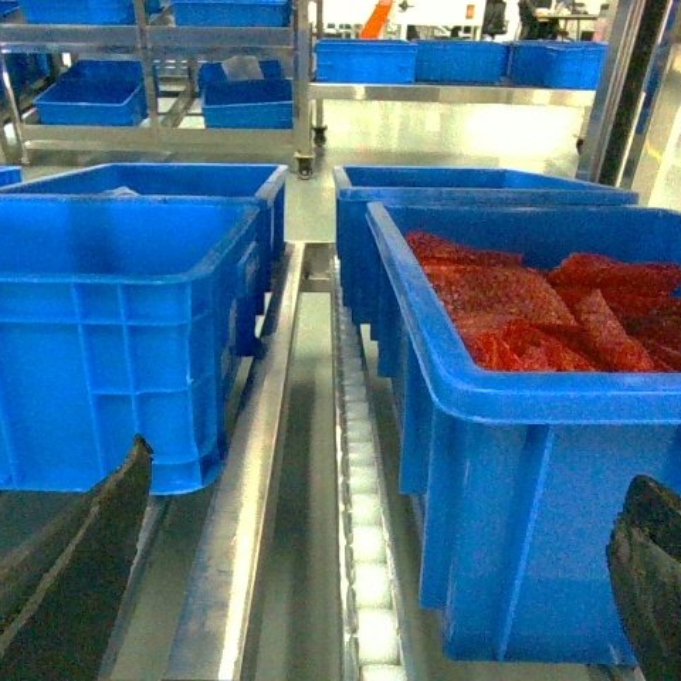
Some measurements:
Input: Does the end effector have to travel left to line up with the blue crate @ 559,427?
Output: No
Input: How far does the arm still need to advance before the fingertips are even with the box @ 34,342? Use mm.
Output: 226 mm
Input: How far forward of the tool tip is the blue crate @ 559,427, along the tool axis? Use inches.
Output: 4.0 in
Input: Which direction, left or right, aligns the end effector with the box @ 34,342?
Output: Left
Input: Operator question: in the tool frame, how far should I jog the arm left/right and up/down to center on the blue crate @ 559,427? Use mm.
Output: Right by 85 mm / down by 66 mm
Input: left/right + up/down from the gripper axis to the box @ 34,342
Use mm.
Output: Left by 186 mm / down by 101 mm
